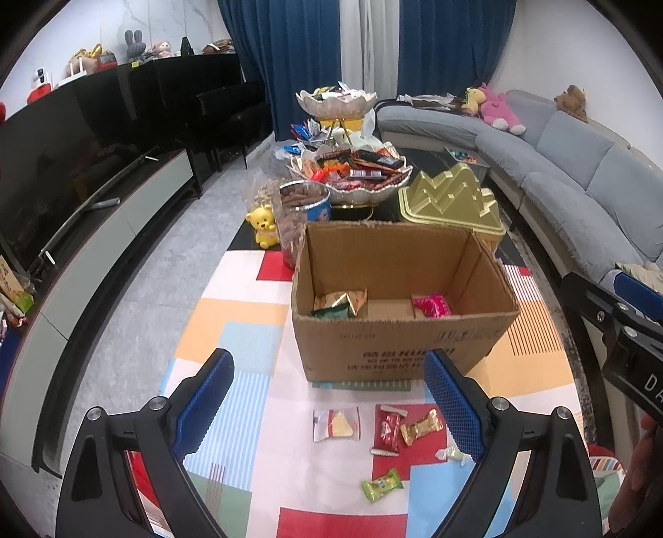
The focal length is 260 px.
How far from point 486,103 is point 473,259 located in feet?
7.92

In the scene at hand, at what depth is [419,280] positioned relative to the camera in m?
0.38

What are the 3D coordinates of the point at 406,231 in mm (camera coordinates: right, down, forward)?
(100, -64, 311)

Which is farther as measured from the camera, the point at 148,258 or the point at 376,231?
the point at 148,258

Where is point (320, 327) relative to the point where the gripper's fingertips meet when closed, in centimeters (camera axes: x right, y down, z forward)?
(-0.7, 0.5, 8.8)

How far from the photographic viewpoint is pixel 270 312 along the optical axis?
412mm

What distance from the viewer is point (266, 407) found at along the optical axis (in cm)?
30.4

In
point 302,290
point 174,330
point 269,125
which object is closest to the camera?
point 302,290

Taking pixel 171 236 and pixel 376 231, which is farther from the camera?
pixel 171 236

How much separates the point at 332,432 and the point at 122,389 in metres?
0.92

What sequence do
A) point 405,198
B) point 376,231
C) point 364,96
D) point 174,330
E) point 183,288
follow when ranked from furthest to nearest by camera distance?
1. point 183,288
2. point 174,330
3. point 364,96
4. point 405,198
5. point 376,231

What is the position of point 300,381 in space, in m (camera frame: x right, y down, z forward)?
(-0.038, 0.138, 0.330)

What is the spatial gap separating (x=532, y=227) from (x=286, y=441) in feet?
4.59

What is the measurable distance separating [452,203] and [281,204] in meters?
0.30

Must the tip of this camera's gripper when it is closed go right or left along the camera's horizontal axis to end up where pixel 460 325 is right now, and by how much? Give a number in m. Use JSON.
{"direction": "right", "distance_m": 0.122}

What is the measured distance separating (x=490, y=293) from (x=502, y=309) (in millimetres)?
34

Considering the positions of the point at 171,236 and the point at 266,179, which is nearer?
the point at 266,179

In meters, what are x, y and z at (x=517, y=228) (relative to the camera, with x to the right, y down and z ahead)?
(1.140, -0.322, 1.208)

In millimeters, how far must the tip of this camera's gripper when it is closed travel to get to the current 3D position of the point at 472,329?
164

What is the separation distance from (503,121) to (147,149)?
273.7cm

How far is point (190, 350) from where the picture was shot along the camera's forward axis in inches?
14.29

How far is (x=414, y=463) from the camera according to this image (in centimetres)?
24.2

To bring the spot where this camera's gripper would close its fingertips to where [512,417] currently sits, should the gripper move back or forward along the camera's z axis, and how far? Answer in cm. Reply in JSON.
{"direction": "back", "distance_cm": 7.3}

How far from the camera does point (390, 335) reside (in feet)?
0.73

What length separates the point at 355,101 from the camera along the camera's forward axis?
449mm

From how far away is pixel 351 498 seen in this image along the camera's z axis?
219 millimetres

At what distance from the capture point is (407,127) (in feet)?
5.07
